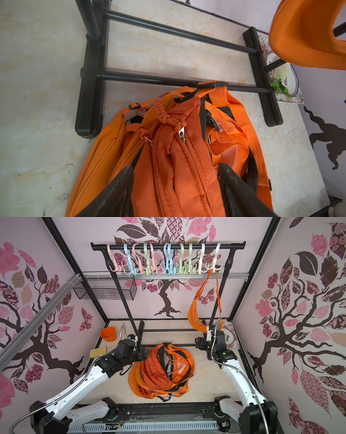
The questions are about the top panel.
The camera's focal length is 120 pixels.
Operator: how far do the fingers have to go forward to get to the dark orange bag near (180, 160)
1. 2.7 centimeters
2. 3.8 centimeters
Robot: 2
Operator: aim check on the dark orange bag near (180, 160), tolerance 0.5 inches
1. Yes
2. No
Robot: 2
